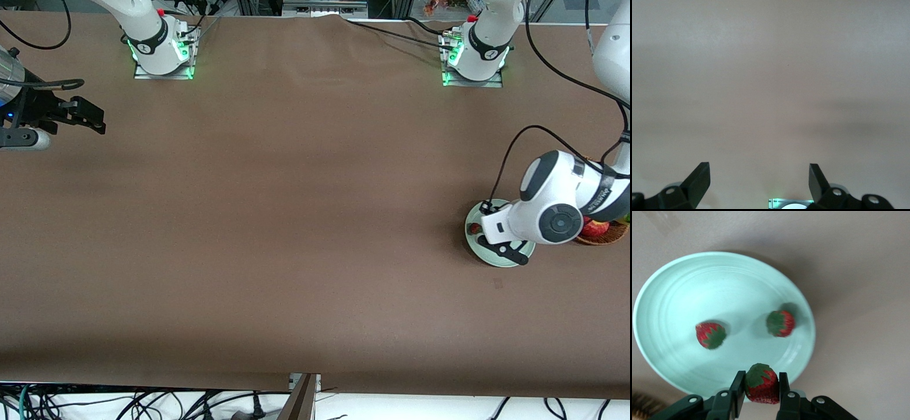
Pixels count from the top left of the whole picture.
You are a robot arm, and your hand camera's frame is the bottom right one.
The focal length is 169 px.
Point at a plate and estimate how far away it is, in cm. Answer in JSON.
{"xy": [671, 294], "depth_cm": 18.4}
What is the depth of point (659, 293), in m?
0.177
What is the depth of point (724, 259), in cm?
16.3
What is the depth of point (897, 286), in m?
0.201
